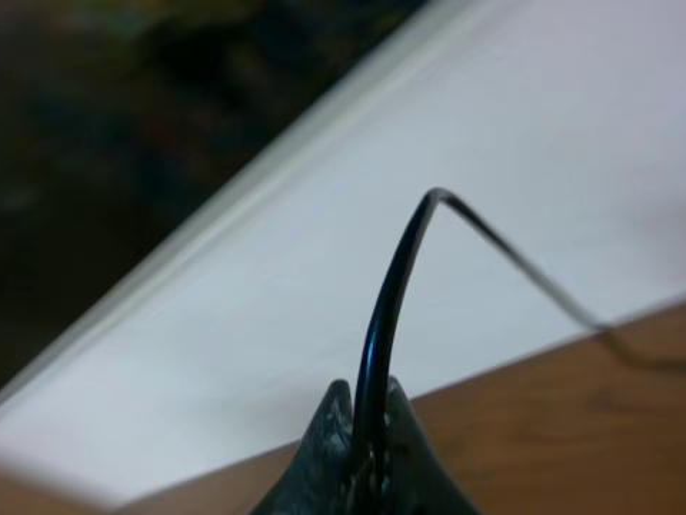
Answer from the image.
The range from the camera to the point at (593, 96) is 340 mm.
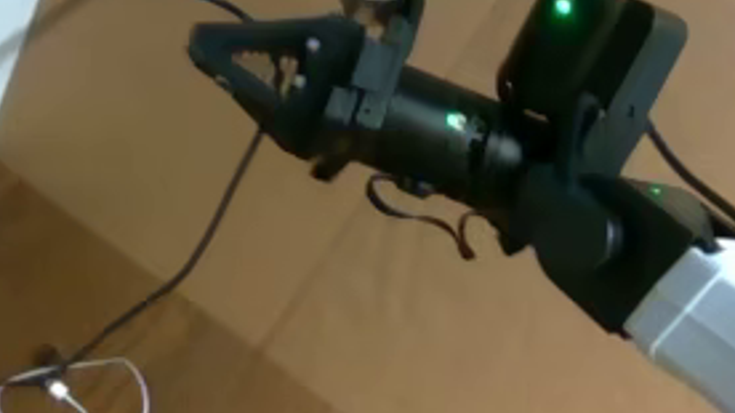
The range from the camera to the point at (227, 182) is 927 mm.
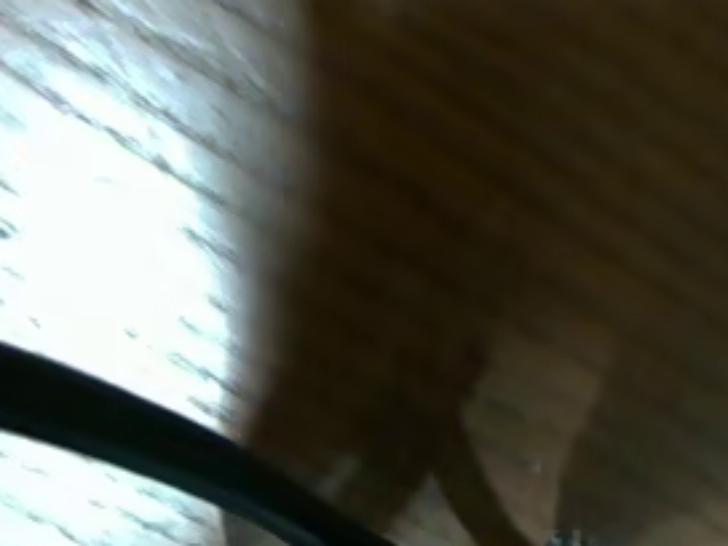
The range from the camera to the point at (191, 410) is 95 mm.
